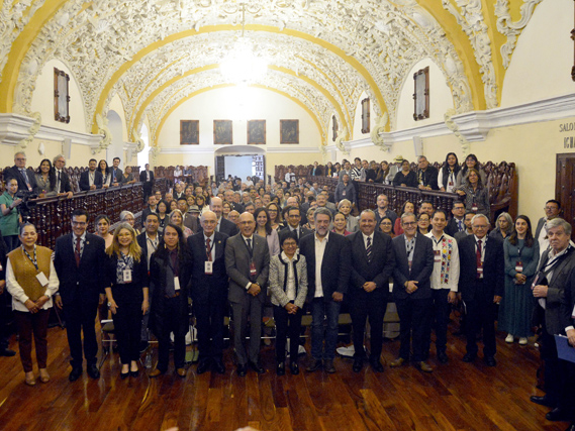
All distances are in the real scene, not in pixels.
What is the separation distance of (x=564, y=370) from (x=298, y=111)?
1036 inches

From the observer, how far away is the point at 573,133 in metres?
7.68

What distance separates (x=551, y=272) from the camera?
4.38 meters

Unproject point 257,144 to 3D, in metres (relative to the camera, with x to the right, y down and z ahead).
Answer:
(-1.84, -4.29, 29.28)

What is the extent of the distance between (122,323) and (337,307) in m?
2.24

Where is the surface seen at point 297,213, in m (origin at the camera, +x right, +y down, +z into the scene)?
(0.13, -0.03, 6.20)

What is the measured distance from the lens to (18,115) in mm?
10216

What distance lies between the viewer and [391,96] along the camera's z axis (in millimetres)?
16136

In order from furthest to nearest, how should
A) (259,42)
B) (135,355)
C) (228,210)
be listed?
1. (259,42)
2. (228,210)
3. (135,355)

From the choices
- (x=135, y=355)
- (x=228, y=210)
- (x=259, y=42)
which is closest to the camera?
(x=135, y=355)

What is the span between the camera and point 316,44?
54.8ft

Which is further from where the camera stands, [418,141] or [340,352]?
[418,141]

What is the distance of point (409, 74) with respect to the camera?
14.9 meters

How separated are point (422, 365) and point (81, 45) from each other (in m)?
12.7

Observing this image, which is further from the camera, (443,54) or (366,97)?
(366,97)

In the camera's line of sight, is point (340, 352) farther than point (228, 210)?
No

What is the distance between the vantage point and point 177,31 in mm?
15724

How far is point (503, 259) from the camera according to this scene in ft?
17.5

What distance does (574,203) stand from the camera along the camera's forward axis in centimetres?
761

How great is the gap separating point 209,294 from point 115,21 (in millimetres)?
10624

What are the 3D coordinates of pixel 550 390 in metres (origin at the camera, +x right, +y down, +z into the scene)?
(2.36, 1.57, 4.36)

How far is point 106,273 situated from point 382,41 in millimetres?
11991

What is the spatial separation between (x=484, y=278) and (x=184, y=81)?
2204 centimetres
